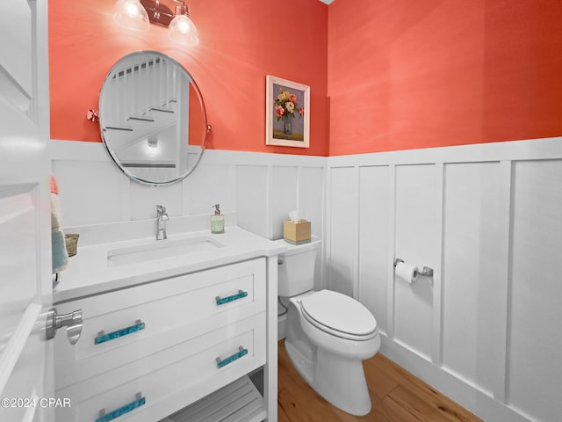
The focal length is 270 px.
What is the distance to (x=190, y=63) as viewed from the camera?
5.12 feet

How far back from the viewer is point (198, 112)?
159 centimetres

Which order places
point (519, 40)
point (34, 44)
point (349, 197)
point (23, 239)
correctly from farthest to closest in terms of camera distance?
point (349, 197) > point (519, 40) > point (34, 44) > point (23, 239)

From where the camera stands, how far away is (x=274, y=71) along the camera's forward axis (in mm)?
1918

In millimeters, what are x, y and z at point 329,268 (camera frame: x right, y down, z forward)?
(409, 482, 2285)

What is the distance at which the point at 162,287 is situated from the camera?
38.7 inches

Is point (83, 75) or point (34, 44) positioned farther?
point (83, 75)

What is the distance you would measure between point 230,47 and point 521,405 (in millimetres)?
2450

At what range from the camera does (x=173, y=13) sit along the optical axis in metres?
1.49

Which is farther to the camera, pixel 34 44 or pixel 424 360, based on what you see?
pixel 424 360

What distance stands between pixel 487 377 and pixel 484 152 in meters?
1.13

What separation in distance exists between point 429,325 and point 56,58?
2.35m

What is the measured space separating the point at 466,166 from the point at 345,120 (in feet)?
3.07

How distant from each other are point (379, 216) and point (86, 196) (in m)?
1.70

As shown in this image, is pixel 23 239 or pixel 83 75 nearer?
pixel 23 239

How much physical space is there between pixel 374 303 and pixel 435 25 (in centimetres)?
175

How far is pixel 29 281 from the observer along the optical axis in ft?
1.47

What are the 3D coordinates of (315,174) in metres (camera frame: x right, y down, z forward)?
(0.28, -0.29, 2.19)

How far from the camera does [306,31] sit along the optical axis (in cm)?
209

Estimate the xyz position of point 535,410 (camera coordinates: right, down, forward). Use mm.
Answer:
(1146, 897, 1229)

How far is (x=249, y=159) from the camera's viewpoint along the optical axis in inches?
71.4

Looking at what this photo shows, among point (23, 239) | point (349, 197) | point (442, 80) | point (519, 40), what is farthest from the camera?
point (349, 197)

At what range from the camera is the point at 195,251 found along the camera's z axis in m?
1.48
